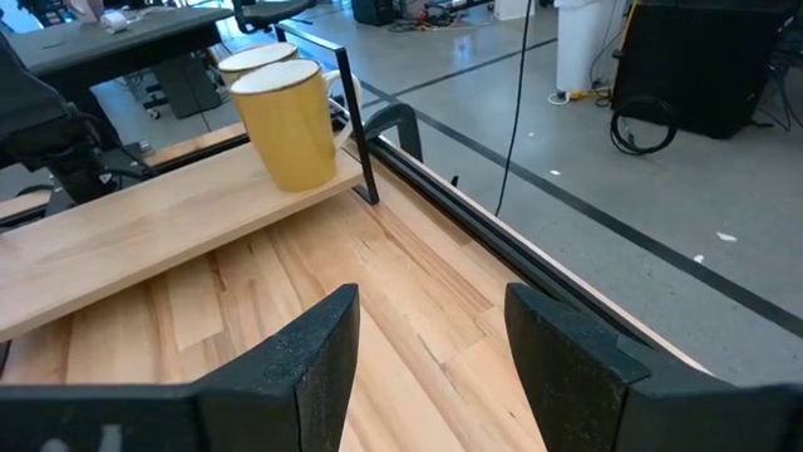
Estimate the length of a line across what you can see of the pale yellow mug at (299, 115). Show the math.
Physical size ≈ 13.3 cm
Opposite edges: (276, 63), (328, 180)
Apparent size = √((328 - 276)² + (180 - 63)²) = 128 px
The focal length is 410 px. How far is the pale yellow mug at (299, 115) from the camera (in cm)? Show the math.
Distance from the camera = focal length × physical size / apparent size = 410 × 13.3 / 128 = 42.6 cm
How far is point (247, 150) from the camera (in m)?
0.55
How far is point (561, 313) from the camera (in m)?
0.08
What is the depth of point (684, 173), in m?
1.77
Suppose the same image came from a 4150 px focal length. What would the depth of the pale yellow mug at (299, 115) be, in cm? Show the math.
Distance from the camera = focal length × physical size / apparent size = 4150 × 13.3 / 128 = 431.2 cm
